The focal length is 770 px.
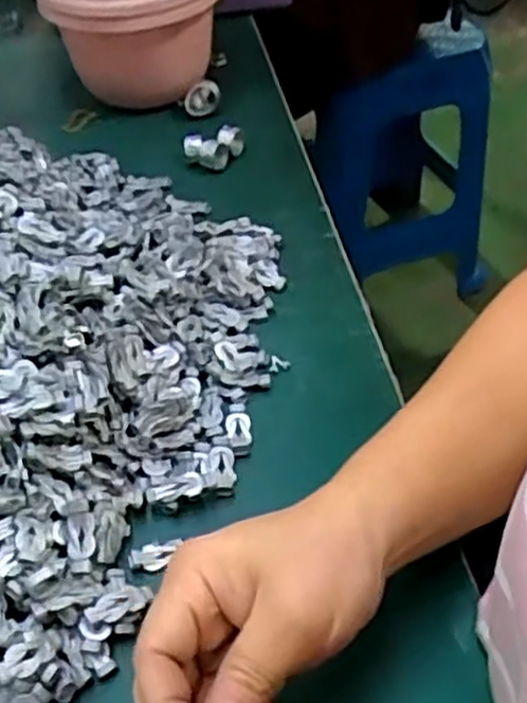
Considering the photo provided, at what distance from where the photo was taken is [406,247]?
1.48 metres

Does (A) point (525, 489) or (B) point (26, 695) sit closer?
(A) point (525, 489)

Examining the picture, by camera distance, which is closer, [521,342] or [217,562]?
[217,562]

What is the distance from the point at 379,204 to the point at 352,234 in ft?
0.38

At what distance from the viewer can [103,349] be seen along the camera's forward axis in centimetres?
41.4

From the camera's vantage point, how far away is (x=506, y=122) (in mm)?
1871

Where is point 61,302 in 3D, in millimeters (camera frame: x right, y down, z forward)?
(-110, -26, 425)

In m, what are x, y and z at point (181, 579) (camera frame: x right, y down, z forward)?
(-0.029, 0.082, 0.270)

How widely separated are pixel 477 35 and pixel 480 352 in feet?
3.37

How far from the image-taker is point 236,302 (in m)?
0.49

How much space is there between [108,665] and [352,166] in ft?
3.97

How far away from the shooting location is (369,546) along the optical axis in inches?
11.37

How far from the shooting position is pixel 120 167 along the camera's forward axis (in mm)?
612

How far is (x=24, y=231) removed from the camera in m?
0.47

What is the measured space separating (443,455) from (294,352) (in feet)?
0.55

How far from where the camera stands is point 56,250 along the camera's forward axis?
0.47 metres

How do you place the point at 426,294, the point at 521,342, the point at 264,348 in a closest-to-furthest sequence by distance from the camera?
1. the point at 521,342
2. the point at 264,348
3. the point at 426,294

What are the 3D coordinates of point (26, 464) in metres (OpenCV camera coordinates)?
(-0.114, 0.054, 0.366)

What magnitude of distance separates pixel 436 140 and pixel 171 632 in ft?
4.97

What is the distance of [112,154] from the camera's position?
630 mm

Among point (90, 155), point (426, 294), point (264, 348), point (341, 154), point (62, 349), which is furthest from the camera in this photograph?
point (426, 294)

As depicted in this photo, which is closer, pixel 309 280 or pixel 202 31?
pixel 309 280

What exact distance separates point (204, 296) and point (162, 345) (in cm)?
5.6
